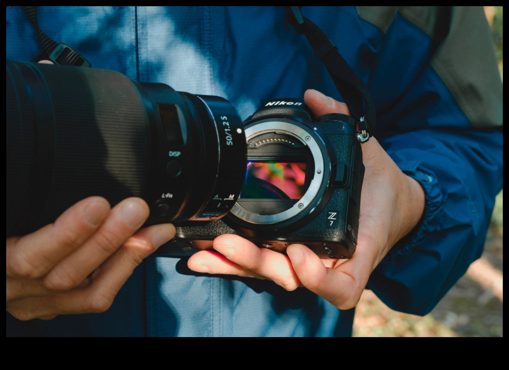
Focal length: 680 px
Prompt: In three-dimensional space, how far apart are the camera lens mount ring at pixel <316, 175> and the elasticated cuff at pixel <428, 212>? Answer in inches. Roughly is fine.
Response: 5 inches.

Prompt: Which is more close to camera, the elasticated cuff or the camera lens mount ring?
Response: The camera lens mount ring.

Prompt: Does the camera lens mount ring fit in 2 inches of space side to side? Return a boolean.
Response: False

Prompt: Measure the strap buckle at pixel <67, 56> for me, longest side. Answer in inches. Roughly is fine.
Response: 1 inch.

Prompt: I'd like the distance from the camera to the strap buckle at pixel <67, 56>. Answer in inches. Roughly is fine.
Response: 17 inches.

